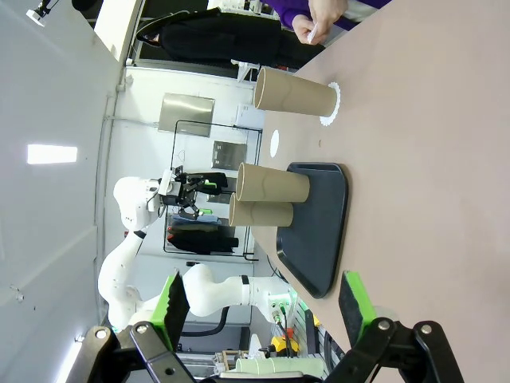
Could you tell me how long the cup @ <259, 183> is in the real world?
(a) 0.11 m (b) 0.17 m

(b) 0.17 m

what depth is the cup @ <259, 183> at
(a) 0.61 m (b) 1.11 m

(a) 0.61 m

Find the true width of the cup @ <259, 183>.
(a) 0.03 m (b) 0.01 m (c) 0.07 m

(c) 0.07 m

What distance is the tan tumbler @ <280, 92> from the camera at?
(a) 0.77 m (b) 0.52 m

(b) 0.52 m

